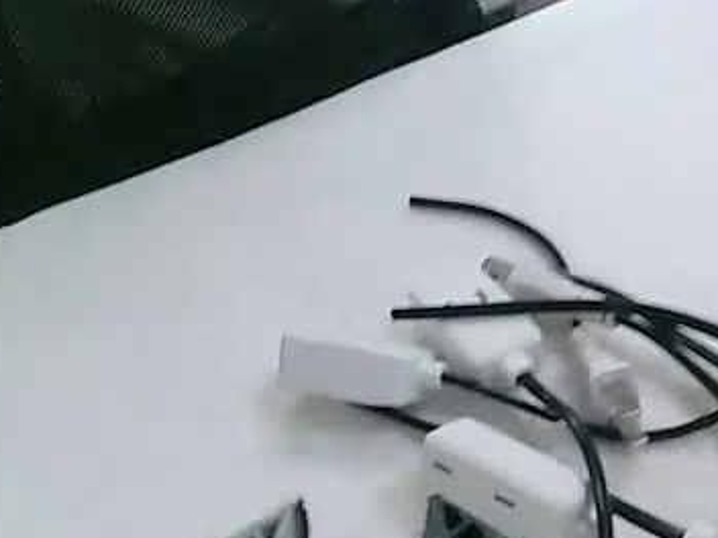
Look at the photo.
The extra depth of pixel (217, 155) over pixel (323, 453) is 17.2 cm.
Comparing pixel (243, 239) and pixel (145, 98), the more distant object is pixel (145, 98).
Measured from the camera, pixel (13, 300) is 43.5 cm away.
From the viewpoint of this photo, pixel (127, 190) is 48.4 cm away.
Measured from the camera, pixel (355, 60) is 73.3 cm away.
